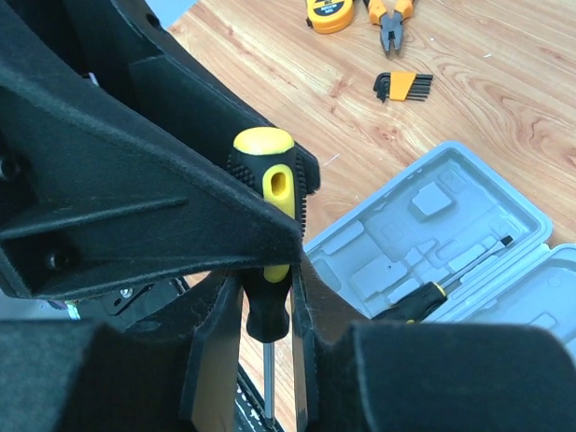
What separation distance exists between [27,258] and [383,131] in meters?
0.361

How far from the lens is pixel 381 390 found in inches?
1.18

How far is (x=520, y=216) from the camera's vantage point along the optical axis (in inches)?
12.25

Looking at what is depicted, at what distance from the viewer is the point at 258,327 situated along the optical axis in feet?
0.372

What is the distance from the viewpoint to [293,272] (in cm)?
11.9

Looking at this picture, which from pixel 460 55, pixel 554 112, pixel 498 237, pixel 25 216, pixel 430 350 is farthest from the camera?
pixel 460 55

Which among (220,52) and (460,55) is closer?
(460,55)

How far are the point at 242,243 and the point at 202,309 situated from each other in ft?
0.073

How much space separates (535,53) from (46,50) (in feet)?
1.462

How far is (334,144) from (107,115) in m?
0.344

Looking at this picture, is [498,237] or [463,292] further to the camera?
[498,237]

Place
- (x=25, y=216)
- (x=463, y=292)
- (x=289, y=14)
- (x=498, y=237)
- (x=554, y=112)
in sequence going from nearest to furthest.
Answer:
(x=25, y=216) → (x=463, y=292) → (x=498, y=237) → (x=554, y=112) → (x=289, y=14)

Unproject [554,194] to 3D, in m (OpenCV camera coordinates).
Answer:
(0.237, -0.019, 0.321)

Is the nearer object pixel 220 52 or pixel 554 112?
pixel 554 112

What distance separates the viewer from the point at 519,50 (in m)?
0.379

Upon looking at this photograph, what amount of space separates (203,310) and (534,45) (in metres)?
0.448

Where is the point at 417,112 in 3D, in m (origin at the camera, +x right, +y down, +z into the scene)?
(0.140, -0.112, 0.390)

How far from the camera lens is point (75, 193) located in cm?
9.3

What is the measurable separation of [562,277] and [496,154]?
0.409 feet

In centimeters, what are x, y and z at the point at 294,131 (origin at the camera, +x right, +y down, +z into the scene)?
(0.8, -10.1, 43.1)

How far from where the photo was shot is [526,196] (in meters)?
0.328

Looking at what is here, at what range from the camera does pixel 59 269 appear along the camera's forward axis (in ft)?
0.344

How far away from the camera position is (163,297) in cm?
40.6
